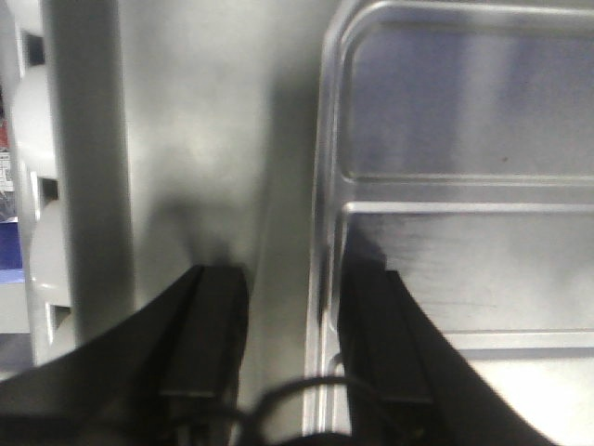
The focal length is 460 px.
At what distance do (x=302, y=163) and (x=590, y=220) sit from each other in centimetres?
7.8

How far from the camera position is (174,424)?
0.077 metres

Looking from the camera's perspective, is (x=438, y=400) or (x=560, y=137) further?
(x=560, y=137)

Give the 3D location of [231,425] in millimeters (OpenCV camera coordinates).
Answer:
(-11, 45, 93)

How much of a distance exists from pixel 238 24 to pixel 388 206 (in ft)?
0.187

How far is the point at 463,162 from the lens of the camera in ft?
0.380

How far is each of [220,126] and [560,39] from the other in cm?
8.3

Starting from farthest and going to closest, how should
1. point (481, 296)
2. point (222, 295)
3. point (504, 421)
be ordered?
point (481, 296), point (222, 295), point (504, 421)

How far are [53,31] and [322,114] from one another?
0.057 metres

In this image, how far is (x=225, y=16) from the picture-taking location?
104mm

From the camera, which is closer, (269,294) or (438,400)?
(438,400)

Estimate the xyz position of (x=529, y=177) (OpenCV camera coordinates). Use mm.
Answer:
(62, -7, 118)

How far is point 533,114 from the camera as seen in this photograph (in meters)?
0.115

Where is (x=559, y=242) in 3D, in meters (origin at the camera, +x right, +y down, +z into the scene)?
(0.073, 0.011, 0.124)

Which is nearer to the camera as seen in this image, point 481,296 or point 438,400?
point 438,400

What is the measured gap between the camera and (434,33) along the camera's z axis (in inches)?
4.16

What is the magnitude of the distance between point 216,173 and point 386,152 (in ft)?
0.139

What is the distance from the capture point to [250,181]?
116 millimetres

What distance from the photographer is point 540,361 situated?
138mm

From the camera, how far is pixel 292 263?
0.124 metres

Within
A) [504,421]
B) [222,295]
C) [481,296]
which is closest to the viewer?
[504,421]

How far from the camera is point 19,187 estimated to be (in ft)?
0.343

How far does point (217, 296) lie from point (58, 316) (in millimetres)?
41
